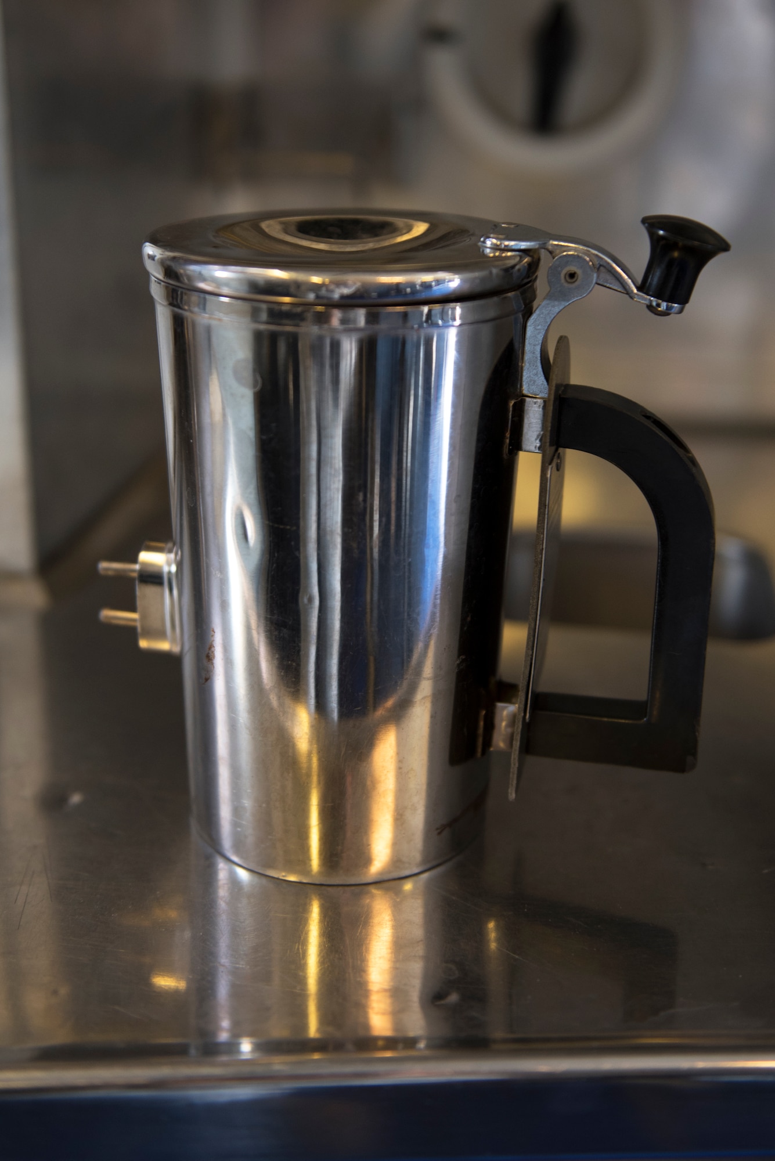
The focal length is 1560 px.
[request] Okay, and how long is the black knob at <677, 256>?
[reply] approx. 29 millimeters
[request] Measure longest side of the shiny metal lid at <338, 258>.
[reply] approx. 111 millimeters
